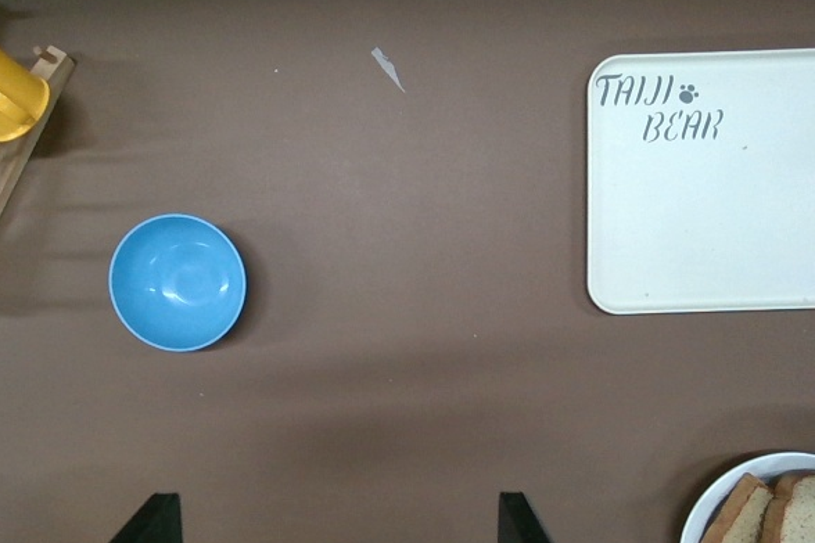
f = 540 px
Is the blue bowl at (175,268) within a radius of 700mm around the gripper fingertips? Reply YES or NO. YES
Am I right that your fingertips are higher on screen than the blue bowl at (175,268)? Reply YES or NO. NO
